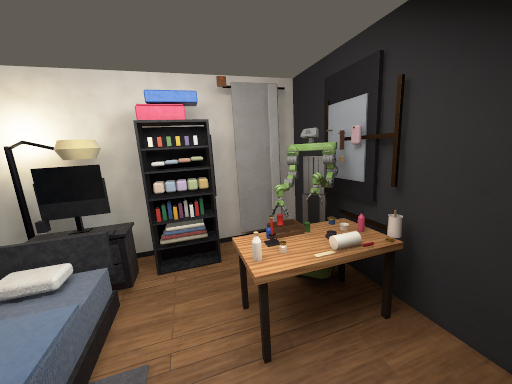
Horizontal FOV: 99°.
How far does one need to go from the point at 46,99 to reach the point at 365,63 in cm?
378.7

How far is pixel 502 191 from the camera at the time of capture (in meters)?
1.404

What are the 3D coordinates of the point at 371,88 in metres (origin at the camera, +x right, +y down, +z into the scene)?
(1.137, -1.019, 2.165)

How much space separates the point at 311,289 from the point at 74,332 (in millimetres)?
2082

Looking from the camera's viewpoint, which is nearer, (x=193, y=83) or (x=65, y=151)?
(x=65, y=151)

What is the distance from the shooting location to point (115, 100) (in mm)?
3005

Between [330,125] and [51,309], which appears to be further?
[330,125]

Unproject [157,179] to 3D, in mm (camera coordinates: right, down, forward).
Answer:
(-1358, -172, 3032)

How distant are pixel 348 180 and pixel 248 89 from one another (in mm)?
1980

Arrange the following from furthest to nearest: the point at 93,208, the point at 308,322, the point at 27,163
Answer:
the point at 27,163 → the point at 93,208 → the point at 308,322

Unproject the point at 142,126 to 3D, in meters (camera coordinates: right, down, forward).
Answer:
(-1.489, -0.859, 2.885)

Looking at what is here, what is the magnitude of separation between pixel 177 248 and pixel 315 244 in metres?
2.221

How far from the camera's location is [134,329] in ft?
6.641

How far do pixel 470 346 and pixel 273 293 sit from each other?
5.313 ft

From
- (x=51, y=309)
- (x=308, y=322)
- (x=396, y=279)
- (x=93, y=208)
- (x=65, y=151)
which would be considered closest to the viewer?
(x=51, y=309)

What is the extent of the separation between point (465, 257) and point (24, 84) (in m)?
4.861

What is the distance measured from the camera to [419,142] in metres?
1.860

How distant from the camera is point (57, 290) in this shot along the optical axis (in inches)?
72.32

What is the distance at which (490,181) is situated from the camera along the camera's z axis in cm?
145.4

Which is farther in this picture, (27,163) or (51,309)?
(27,163)

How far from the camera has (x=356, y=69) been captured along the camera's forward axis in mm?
2316

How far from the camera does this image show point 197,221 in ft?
10.040

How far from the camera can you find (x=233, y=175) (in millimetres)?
3693
